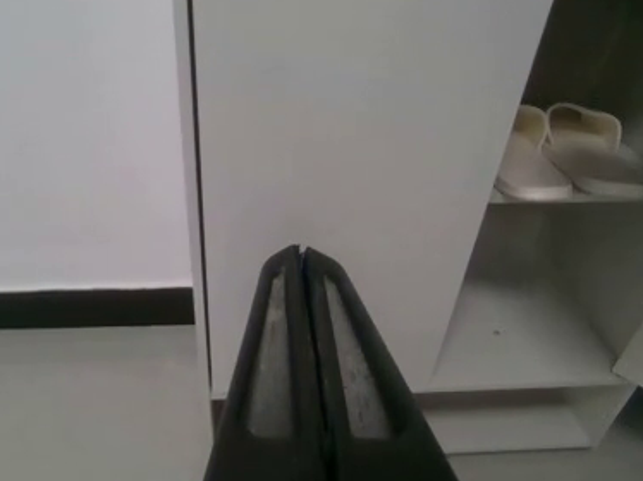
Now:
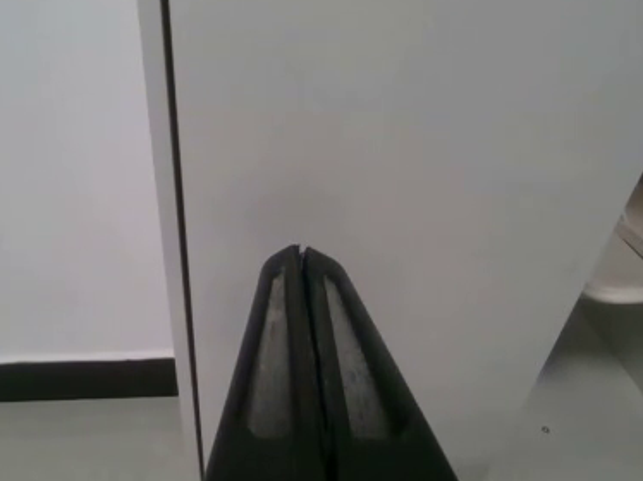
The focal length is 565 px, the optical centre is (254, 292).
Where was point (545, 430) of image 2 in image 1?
[496, 332]
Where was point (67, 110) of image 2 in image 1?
[103, 63]
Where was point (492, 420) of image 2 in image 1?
[440, 292]
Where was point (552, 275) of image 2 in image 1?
[474, 161]
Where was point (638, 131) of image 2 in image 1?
[523, 46]
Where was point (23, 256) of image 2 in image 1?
[60, 191]
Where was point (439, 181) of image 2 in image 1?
[385, 82]
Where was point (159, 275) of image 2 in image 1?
[173, 209]
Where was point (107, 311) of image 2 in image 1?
[129, 242]
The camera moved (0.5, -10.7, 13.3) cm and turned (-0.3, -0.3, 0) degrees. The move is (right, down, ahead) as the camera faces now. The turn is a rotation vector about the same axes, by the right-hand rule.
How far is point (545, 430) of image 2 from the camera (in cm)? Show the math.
Match in image 1: (496, 332)
Lens distortion: small
Without the rotation = (496, 332) rotated by (0.3, 0.3, 0) degrees = (499, 329)
Shift in y = 329 - 430 = -101 px
Pixels from centre = 329 - 292 = 37 px
Depth = (focal length * move down - pixels from centre * move ahead) / shift = (565 * (-10.7) - 37 * 13.3) / (-101) = (-6045.5 - 492.1) / (-101) = -6537.6 / (-101) = 64.7 cm
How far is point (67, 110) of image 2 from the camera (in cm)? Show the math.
Match in image 1: (103, 63)
Lens distortion: small
Without the rotation = (103, 63) rotated by (0.3, 0.3, 0) degrees = (106, 60)
Shift in y = 60 - 110 = -50 px
Pixels from centre = 60 - 292 = -232 px
Depth = (focal length * move down - pixels from centre * move ahead) / shift = (565 * (-10.7) - (-232) * 13.3) / (-50) = (-6045.5 - (-3085.6)) / (-50) = -2959.9 / (-50) = 59.2 cm
